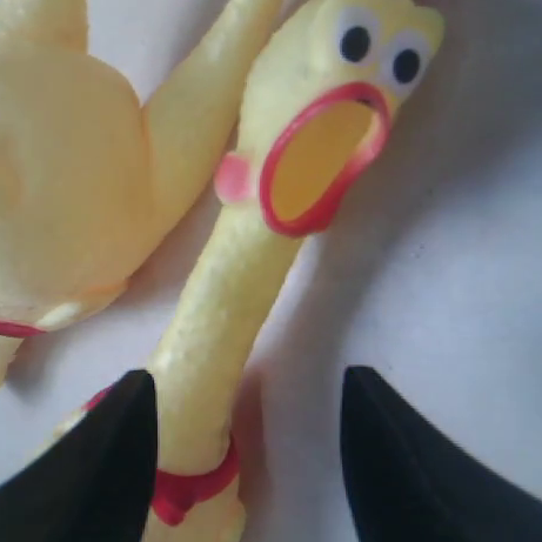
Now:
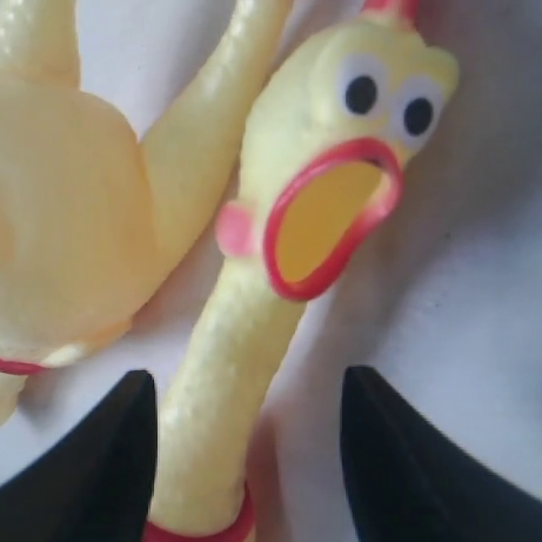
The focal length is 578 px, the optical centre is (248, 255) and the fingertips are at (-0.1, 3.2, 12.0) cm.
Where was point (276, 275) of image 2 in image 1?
[271, 213]
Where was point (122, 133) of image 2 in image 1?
[127, 96]
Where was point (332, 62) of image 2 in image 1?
[330, 13]
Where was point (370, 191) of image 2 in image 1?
[361, 135]
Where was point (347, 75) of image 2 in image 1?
[343, 25]
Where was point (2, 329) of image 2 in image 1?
[3, 281]
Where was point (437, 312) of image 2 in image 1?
[420, 265]
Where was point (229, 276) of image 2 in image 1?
[226, 222]
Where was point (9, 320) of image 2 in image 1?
[10, 271]
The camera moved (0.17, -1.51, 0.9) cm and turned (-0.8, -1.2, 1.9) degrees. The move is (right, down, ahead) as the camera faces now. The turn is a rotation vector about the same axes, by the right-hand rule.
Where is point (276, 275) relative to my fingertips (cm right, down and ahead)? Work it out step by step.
Match in image 1: (271, 213)
Lens distortion: small
With the camera's turn undone = (271, 213) rotated by (0.8, 1.2, -1.9) degrees = (282, 204)
Shift in y = 204 - 275 = -71 px
Pixels from centre = 204 - 255 = -51 px
Depth = (focal length * move down - pixels from centre * move ahead) / shift = (578 * (-1.51) - (-51) * 0.9) / (-71) = (-872.78 - (-45.9)) / (-71) = -826.88 / (-71) = 11.6 cm
Right of the camera = (x - centre x) * depth / focal length = (276 - 248) * 11.6 / 578 = 0.6 cm
Down from the camera = (y - centre y) * depth / focal length = (275 - 255) * 11.6 / 578 = 0.4 cm
Offset = (right, down, depth) - fingertips = (0.6, 0.4, 11.6) - (-0.1, 3.2, 12.0) = (0.7, -2.8, -0.4) cm
Would the fingertips close on that exact spot? no
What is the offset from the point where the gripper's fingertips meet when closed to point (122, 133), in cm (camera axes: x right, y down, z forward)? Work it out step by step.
Match in image 1: (127, 96)
Lens distortion: small
With the camera's turn undone = (127, 96) rotated by (0.8, 1.2, -1.9) degrees = (134, 92)
Shift in y = 92 - 133 = -41 px
Pixels from centre = 92 - 255 = -163 px
Depth = (focal length * move down - pixels from centre * move ahead) / shift = (578 * (-1.51) - (-163) * 0.9) / (-41) = (-872.78 - (-146.7)) / (-41) = -726.08 / (-41) = 17.7 cm
Right of the camera = (x - centre x) * depth / focal length = (122 - 248) * 17.7 / 578 = -3.9 cm
Down from the camera = (y - centre y) * depth / focal length = (133 - 255) * 17.7 / 578 = -3.7 cm
Offset = (right, down, depth) - fingertips = (-3.9, -3.7, 17.7) - (-0.1, 3.2, 12.0) = (-3.8, -6.9, 5.7) cm
Would the fingertips close on that exact spot? no
